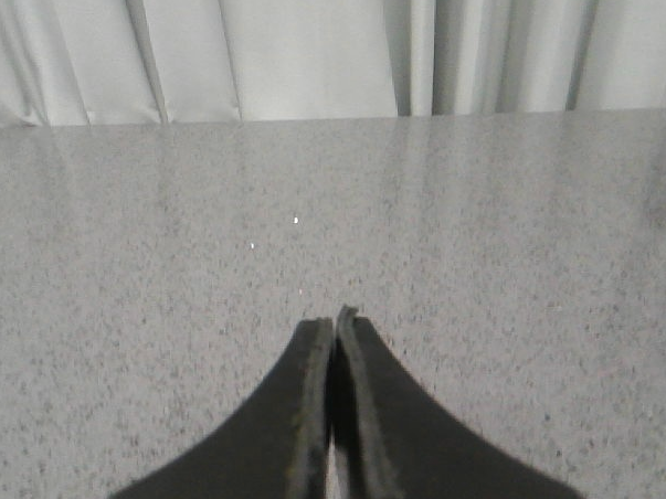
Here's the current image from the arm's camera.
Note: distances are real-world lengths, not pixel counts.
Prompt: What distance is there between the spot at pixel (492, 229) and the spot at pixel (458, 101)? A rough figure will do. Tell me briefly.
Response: About 33 centimeters.

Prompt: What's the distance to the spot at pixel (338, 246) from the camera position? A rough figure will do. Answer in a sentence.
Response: It's about 39 centimeters away.

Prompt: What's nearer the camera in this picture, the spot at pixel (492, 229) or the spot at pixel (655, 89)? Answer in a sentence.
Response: The nearer one is the spot at pixel (492, 229).

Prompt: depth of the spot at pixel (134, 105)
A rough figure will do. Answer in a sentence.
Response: It's roughly 65 centimeters from the lens.

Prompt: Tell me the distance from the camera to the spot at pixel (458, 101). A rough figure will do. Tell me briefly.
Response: Depth: 69 centimeters.

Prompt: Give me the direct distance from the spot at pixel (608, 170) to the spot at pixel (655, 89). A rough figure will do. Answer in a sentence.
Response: They're about 26 centimeters apart.

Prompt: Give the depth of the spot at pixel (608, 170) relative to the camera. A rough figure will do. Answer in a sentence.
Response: Its depth is about 51 centimeters.

